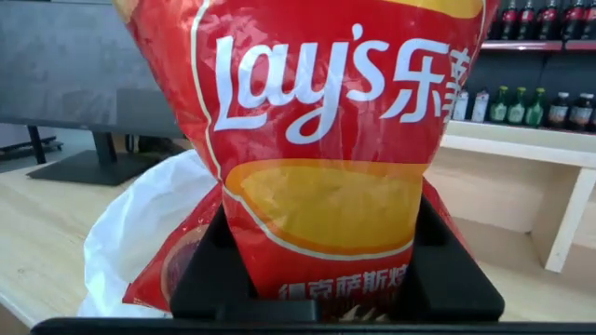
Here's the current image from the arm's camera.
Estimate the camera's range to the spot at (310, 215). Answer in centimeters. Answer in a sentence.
In camera coordinates, the spot at (310, 215) has a depth of 6.3 centimeters.

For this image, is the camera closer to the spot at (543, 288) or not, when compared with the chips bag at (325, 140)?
no

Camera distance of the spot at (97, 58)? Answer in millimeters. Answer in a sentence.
The z-distance from the camera to the spot at (97, 58) is 647 millimeters.

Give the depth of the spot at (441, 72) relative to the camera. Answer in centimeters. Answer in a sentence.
The spot at (441, 72) sits 6.1 centimeters from the camera.

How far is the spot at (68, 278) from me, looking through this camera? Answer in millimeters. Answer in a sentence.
The spot at (68, 278) is at a depth of 393 millimeters.

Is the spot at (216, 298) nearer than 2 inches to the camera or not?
no

